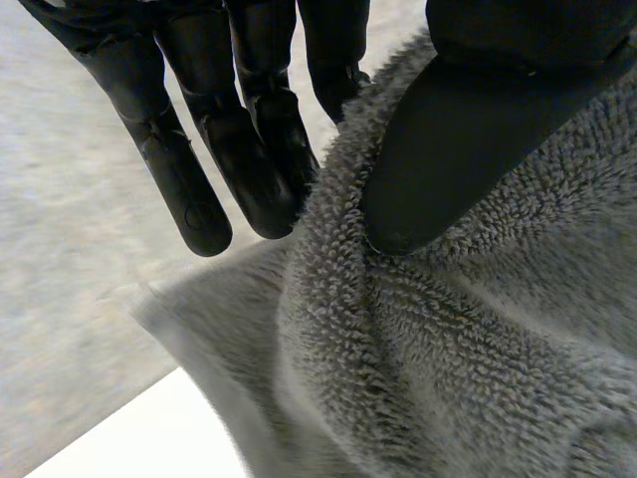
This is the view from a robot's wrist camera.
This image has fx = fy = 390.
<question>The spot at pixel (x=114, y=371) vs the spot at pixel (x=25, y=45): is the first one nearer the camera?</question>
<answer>Nope.</answer>
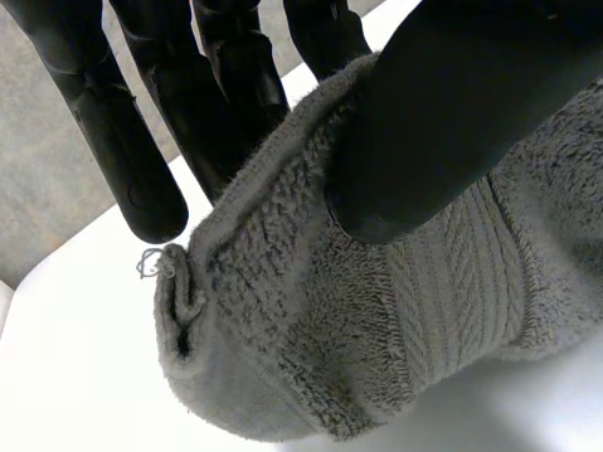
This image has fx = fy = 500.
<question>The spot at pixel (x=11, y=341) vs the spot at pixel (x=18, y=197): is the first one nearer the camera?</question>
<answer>Yep.</answer>
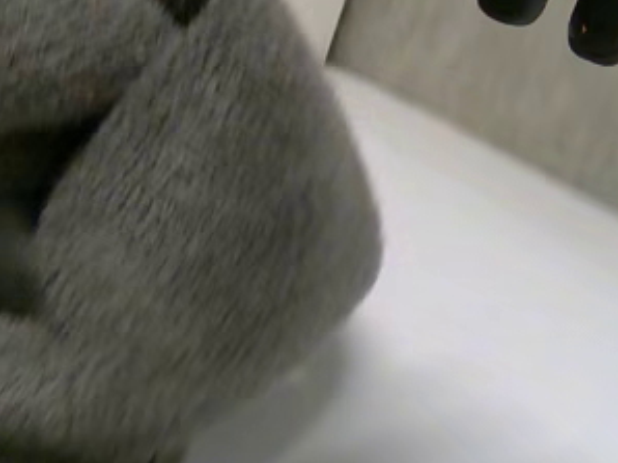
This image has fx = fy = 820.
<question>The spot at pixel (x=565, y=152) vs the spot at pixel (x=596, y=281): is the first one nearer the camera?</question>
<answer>Nope.</answer>
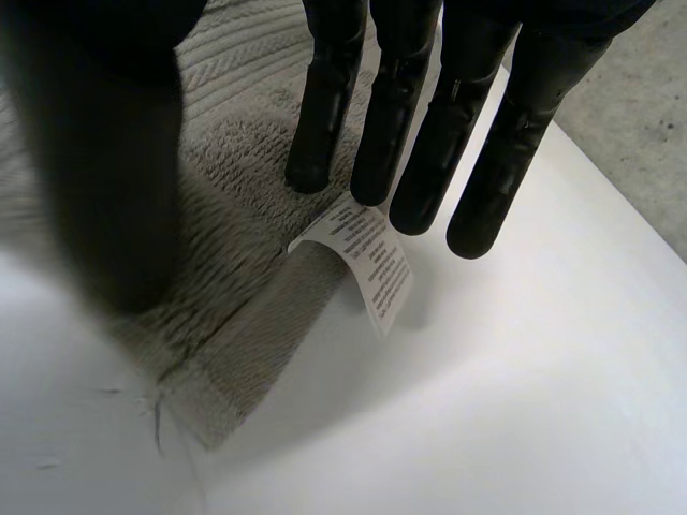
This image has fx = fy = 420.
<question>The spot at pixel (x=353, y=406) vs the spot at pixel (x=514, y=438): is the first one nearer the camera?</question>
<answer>Yep.</answer>
